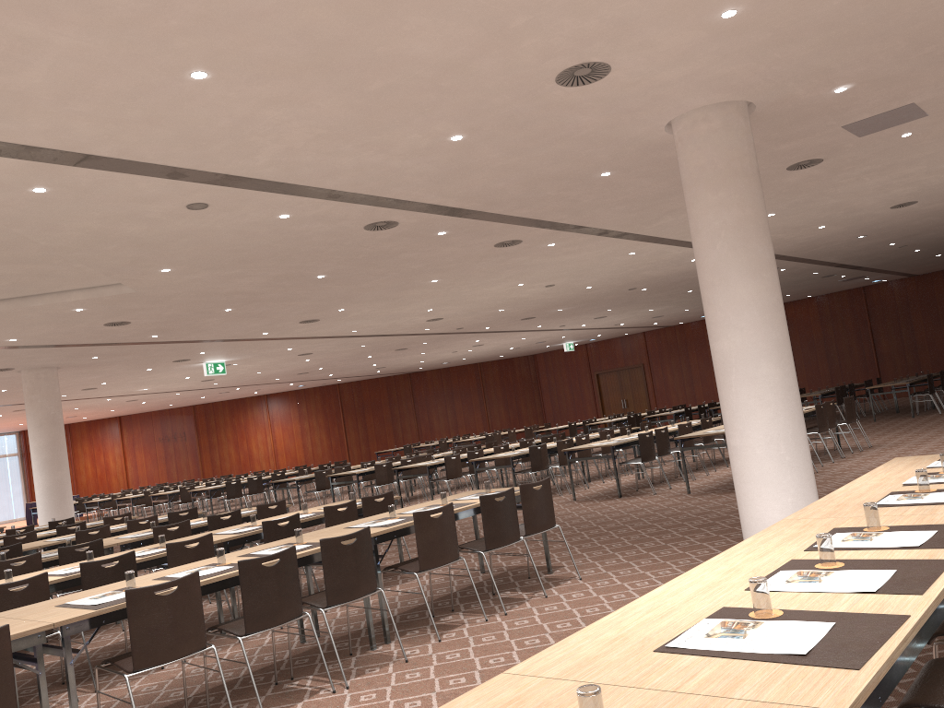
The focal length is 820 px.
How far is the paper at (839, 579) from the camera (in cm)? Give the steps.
Endpoints: (766, 581), (887, 581)
Real size ≈ 41.3 cm
Size in the image = 887 − 766 = 121 px
Distance = focal length × real size / size in the image = 820 × 41.3 / 121 = 279.9 cm
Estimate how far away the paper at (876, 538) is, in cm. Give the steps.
Endpoints: (830, 538), (935, 535)
Real size ≈ 42.6 cm
Size in the image = √((935 − 830)² + (538 − 535)²) = 105 px
Distance = focal length × real size / size in the image = 820 × 42.6 / 105 = 332.7 cm
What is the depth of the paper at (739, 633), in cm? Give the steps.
Endpoints: (665, 645), (834, 623)
Real size ≈ 48.7 cm
Size in the image = √((834 − 665)² + (645 − 623)²) = 170 px
Distance = focal length × real size / size in the image = 820 × 48.7 / 170 = 234.9 cm
